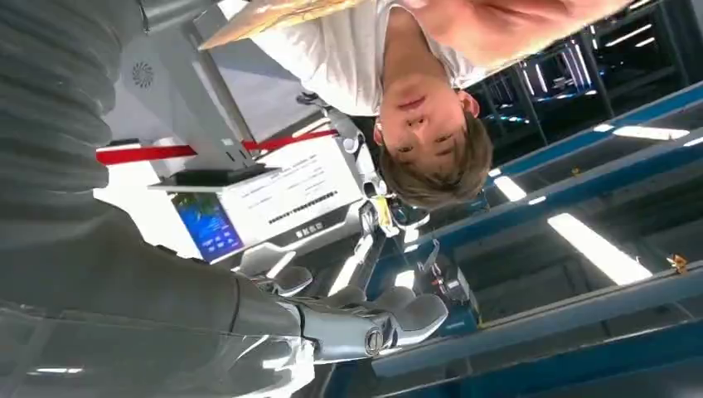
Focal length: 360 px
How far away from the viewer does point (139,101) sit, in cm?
136.5 centimeters
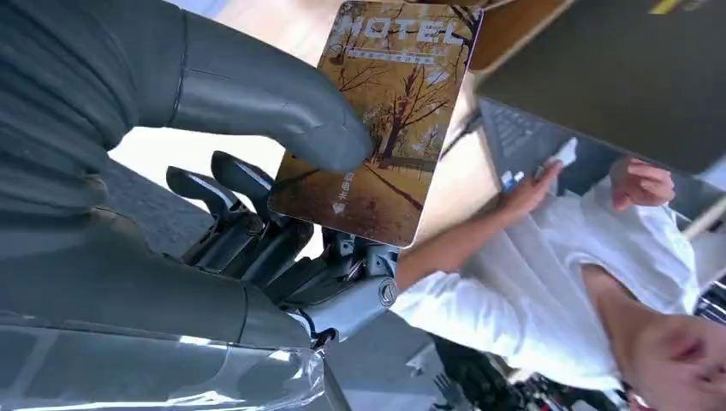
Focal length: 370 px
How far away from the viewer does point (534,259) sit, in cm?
62.5 centimeters
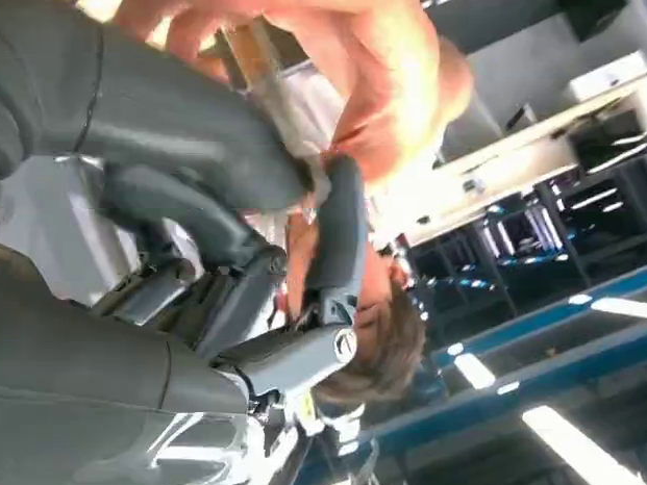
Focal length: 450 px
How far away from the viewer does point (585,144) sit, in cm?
266.6 centimeters
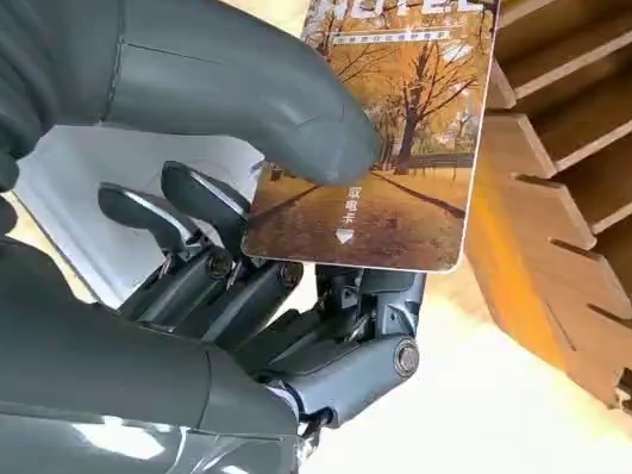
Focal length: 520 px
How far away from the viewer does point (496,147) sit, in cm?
19.3 centimeters
